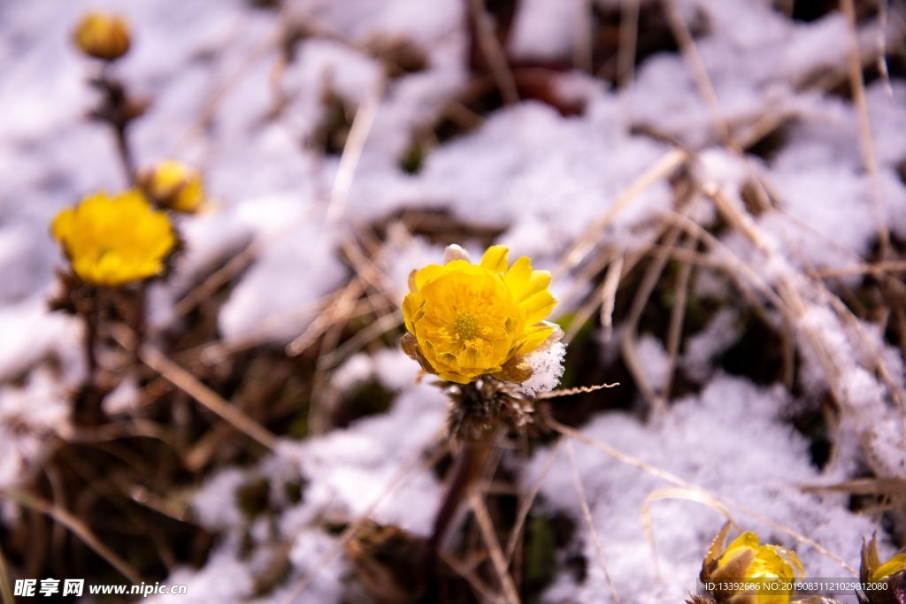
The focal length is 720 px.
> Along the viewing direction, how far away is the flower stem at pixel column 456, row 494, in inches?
6.6 inches
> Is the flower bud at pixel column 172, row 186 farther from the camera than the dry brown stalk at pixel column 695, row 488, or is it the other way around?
the flower bud
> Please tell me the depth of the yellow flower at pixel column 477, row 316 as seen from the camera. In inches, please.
5.4 inches
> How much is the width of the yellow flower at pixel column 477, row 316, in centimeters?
2.9 centimeters
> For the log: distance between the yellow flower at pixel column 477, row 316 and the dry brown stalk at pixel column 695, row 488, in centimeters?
7.1 centimeters
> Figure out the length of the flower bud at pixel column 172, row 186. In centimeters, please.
2.1 centimeters
